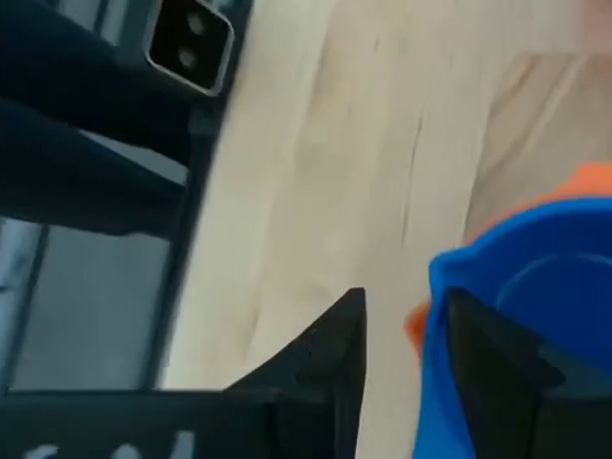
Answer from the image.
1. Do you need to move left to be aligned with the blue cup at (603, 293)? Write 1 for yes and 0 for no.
0
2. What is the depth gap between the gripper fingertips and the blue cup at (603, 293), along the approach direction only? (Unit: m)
~0.015 m
